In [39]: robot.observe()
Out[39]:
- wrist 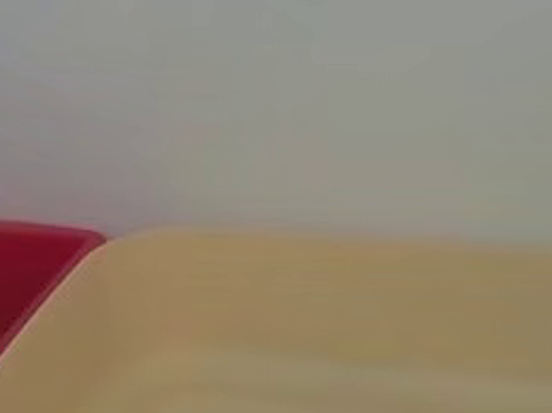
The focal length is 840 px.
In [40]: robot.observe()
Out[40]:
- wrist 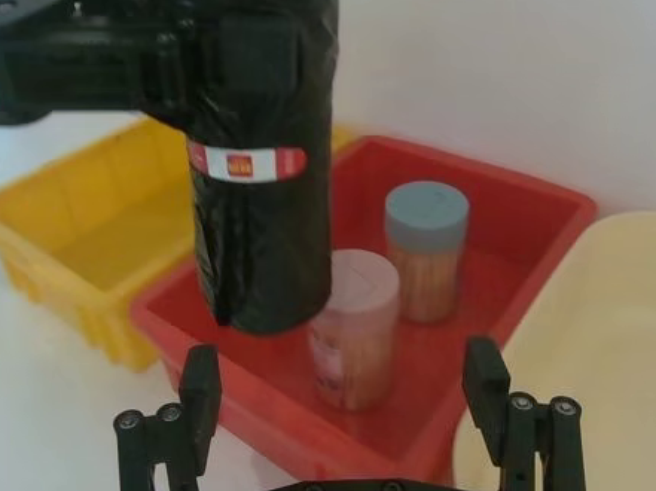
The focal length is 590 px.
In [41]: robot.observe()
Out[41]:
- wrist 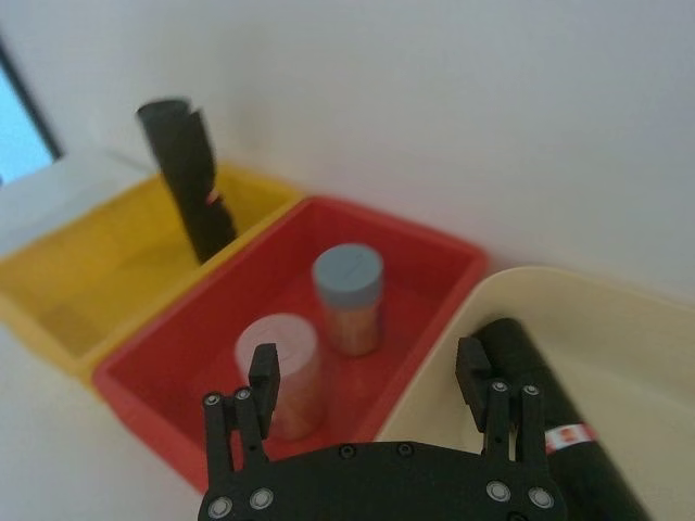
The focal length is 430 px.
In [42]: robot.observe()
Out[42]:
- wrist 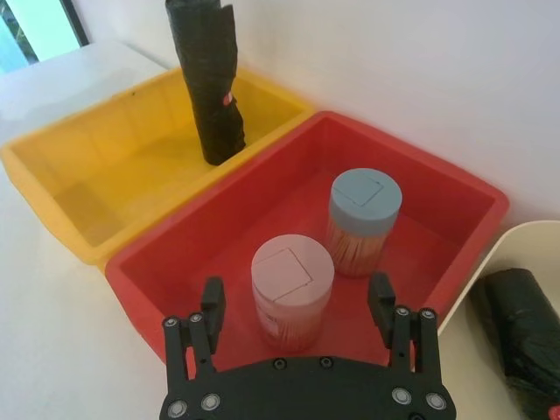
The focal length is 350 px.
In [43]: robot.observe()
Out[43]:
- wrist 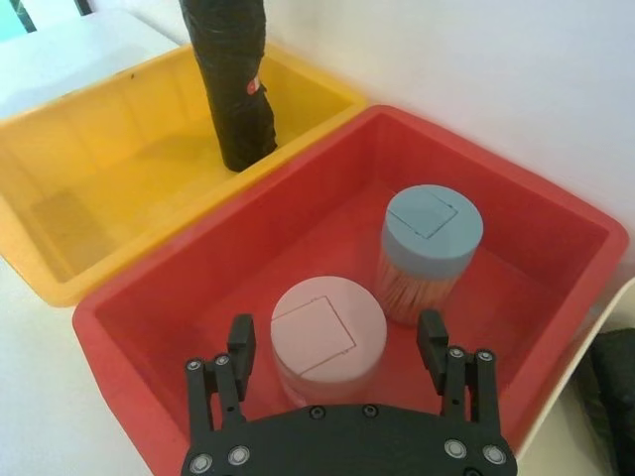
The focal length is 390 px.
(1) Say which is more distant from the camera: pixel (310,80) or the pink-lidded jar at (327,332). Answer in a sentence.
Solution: When pixel (310,80) and the pink-lidded jar at (327,332) are compared by camera distance, the farther is pixel (310,80).
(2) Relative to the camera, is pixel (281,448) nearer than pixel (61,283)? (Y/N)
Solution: Y
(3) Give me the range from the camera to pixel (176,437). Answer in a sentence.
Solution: From the lens, pixel (176,437) is about 157 millimeters away.
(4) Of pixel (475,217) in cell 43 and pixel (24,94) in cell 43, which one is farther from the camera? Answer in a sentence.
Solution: Between pixel (475,217) in cell 43 and pixel (24,94) in cell 43, the one that lies farther from the camera is pixel (24,94) in cell 43.
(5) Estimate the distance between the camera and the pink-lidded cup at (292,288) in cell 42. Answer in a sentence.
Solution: In camera coordinates, the pink-lidded cup at (292,288) in cell 42 has a depth of 198 millimeters.
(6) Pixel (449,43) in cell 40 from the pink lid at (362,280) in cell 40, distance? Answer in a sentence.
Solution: The segment joining pixel (449,43) in cell 40 and the pink lid at (362,280) in cell 40 has a length of 205 millimeters.
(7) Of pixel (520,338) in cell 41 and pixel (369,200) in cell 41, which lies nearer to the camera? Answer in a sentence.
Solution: Of pixel (520,338) in cell 41 and pixel (369,200) in cell 41, the shallower in depth is pixel (520,338) in cell 41.
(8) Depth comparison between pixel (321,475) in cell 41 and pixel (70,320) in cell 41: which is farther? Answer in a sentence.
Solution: Of the two, pixel (321,475) in cell 41 and pixel (70,320) in cell 41, the farther is pixel (70,320) in cell 41.
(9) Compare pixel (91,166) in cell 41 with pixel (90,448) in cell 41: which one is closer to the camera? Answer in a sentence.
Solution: Of pixel (91,166) in cell 41 and pixel (90,448) in cell 41, nearest the camera position is pixel (90,448) in cell 41.
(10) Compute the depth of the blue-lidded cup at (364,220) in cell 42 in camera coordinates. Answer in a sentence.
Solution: The camera is separated from the blue-lidded cup at (364,220) in cell 42 by 229 millimeters.
